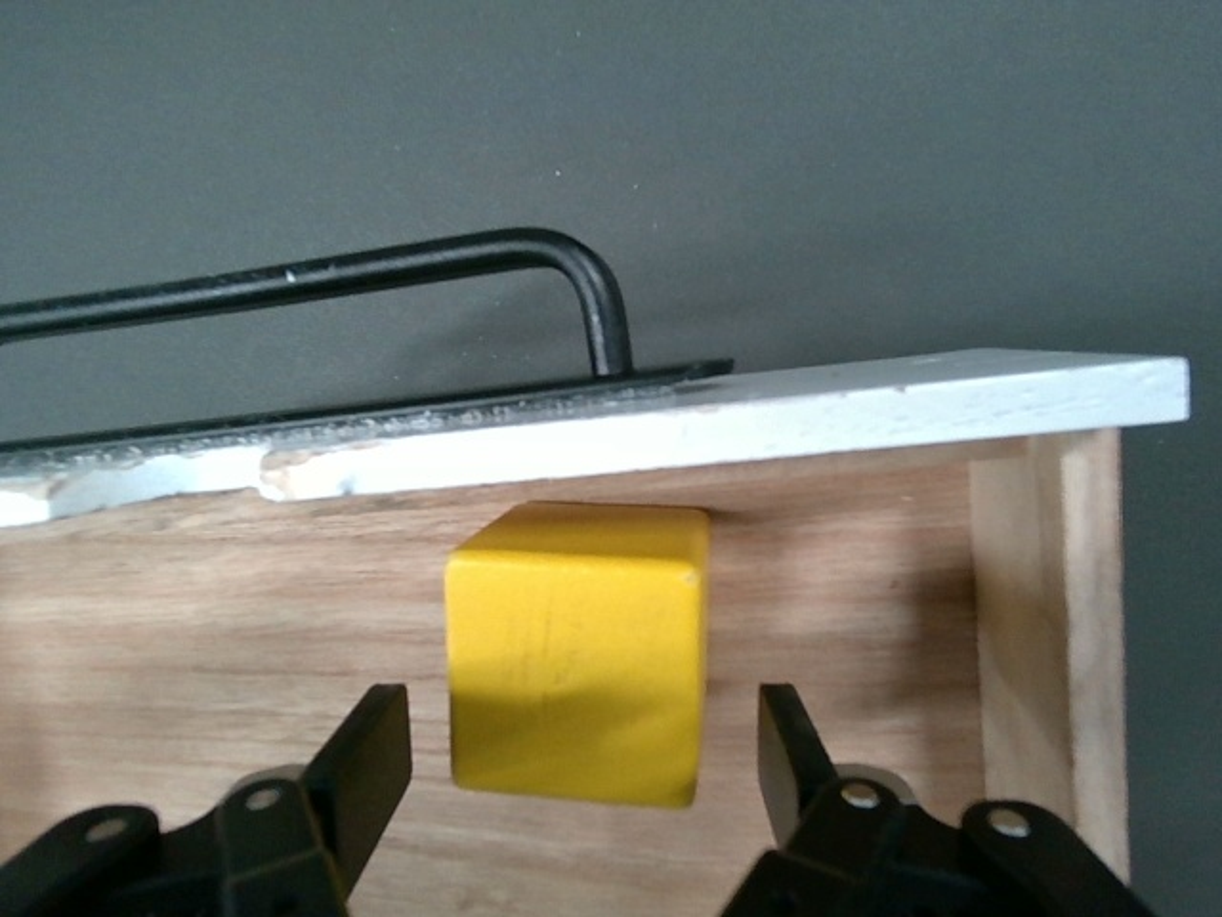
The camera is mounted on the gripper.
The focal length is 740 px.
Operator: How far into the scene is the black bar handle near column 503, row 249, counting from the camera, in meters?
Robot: 0.141 m.
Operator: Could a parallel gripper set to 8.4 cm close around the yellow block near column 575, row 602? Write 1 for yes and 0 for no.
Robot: 1
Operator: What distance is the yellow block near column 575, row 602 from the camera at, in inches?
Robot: 5.3 in.
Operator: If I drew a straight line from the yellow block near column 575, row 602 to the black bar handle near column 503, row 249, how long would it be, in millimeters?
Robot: 68 mm.
